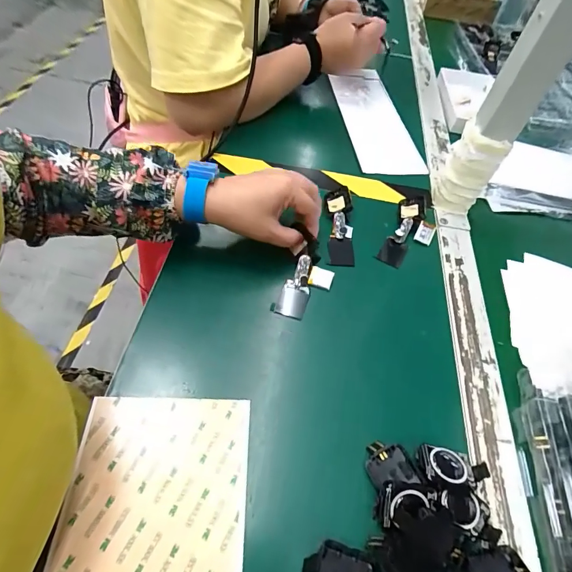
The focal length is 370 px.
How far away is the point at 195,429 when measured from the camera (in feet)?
0.95

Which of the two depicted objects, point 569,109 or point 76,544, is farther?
point 569,109

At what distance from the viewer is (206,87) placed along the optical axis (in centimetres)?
45.4

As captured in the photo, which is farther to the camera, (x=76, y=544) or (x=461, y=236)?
(x=461, y=236)

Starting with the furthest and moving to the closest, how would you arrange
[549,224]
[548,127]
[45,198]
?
[548,127] > [549,224] > [45,198]

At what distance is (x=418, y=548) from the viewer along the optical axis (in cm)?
25.7

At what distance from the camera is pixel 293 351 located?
1.152ft

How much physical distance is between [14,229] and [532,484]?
45.8 centimetres

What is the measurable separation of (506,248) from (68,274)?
121.9 centimetres

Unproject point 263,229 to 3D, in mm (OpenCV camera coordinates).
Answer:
(-22, -55, 361)

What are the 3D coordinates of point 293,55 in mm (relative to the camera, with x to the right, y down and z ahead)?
(11, -340, 544)

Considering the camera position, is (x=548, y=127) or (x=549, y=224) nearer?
(x=549, y=224)

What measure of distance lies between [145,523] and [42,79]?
2.48 m

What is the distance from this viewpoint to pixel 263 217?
1.164ft

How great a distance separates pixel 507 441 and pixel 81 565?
1.083 feet

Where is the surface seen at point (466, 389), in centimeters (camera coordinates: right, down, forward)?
(16.5, 9.5, 33.8)

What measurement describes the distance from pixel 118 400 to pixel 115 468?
51 mm

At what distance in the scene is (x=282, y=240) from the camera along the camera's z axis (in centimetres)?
37.4

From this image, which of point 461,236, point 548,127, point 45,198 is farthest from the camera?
point 548,127

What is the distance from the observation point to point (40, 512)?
8.28 inches

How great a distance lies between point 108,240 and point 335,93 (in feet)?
2.92

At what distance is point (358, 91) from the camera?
62.7 cm

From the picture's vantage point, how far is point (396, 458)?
0.29 metres
